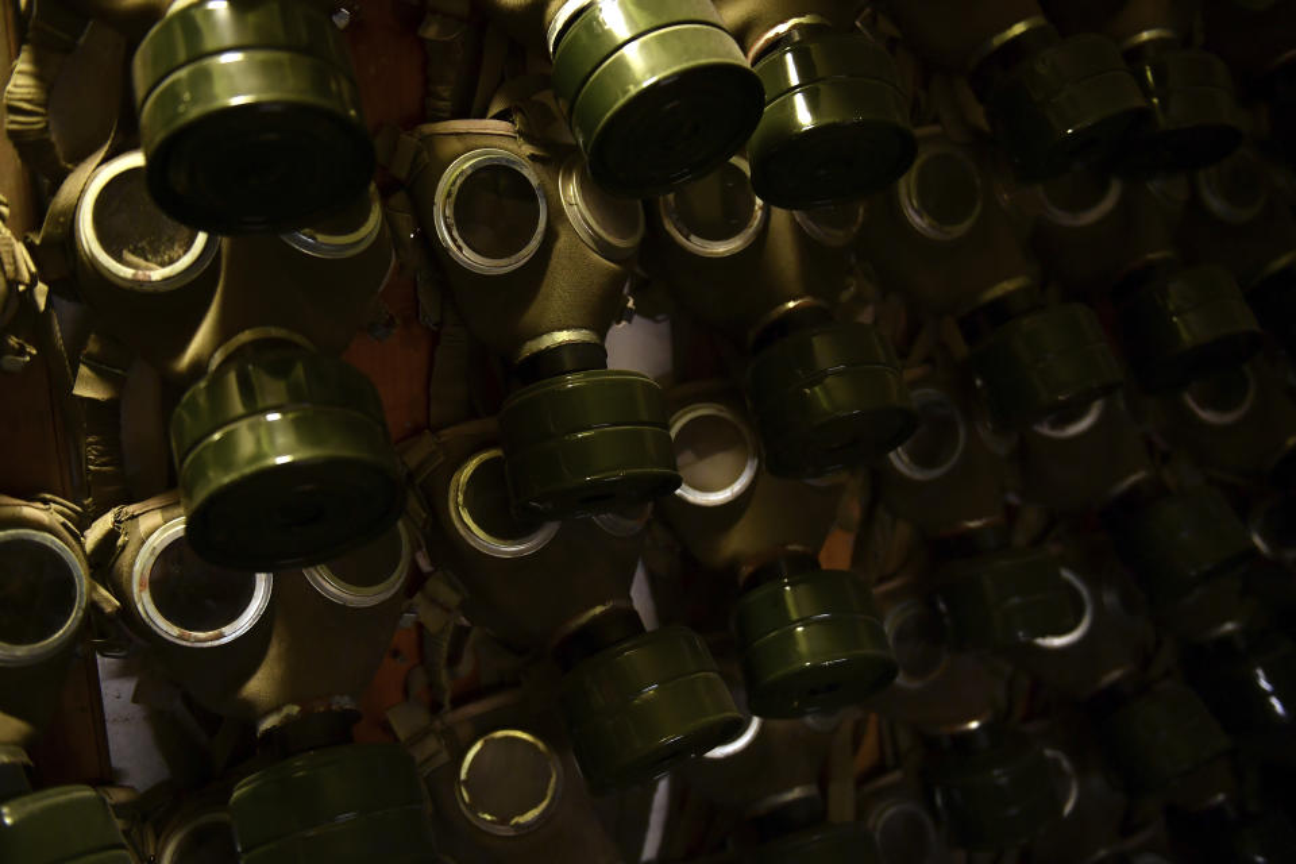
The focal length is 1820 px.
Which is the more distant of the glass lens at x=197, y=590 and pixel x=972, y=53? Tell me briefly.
Pixel x=972, y=53, I'd say.
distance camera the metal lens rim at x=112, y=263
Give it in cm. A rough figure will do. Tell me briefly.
Roughly 92 centimetres from the viewpoint.
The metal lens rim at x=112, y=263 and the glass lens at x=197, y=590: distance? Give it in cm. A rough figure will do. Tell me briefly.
Roughly 18 centimetres.
